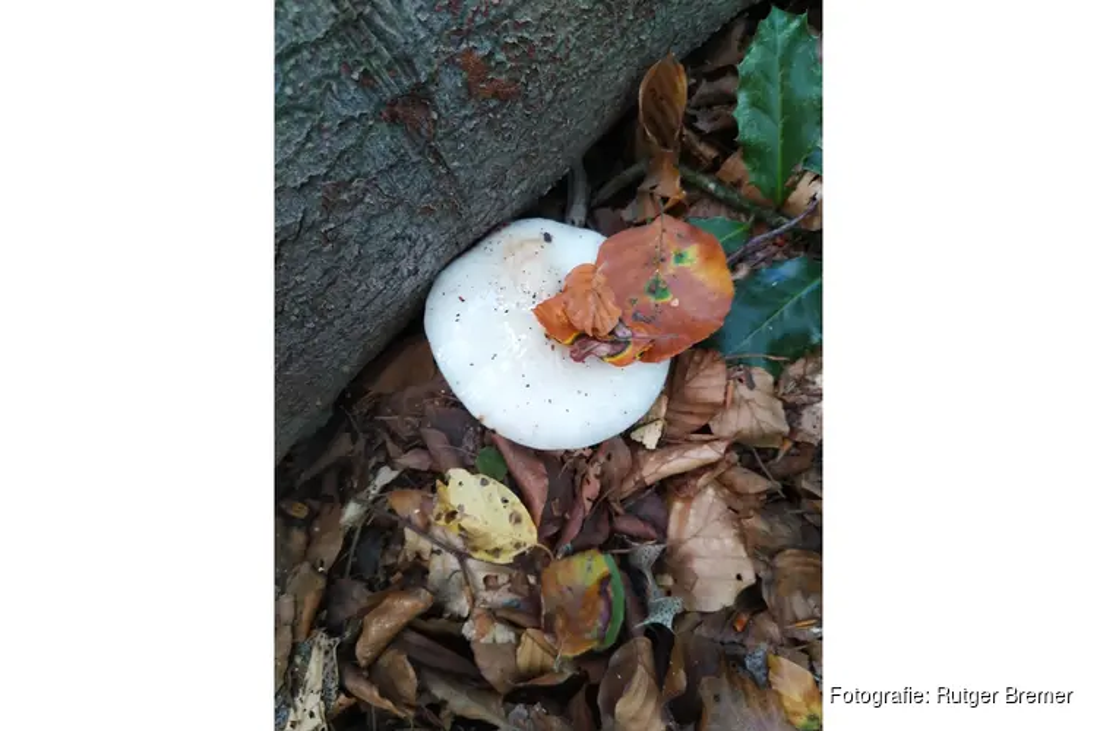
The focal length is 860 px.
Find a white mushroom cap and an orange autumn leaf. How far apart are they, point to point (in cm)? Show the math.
White mushroom cap: pixel (521, 348), depth ≈ 34.6 cm
Orange autumn leaf: pixel (667, 284), depth ≈ 33.5 cm
Offset across the image ≈ 6.2 cm
Depth offset = 34.6 − 33.5 = 1.1 cm
Total distance = √(offset across the image² + depth offset²) = √(6.2² + 1.1²) = 6.3 cm
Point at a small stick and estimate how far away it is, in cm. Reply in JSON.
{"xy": [771, 234], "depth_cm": 36.9}
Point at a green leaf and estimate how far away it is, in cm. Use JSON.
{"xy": [778, 101], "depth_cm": 35.4}
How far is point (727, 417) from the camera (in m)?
0.38
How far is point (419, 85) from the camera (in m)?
0.28
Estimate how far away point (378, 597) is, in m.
0.37
